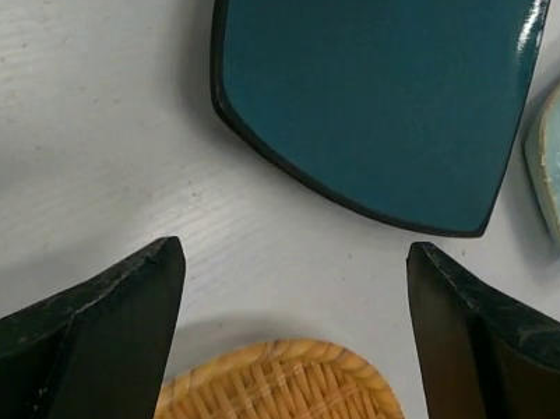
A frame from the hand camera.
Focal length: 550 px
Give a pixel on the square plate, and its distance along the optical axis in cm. 379,32, 23 cm
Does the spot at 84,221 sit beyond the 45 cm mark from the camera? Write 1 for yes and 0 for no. 0
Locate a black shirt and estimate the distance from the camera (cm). black shirt not found
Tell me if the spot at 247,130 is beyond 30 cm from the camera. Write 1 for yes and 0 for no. 0
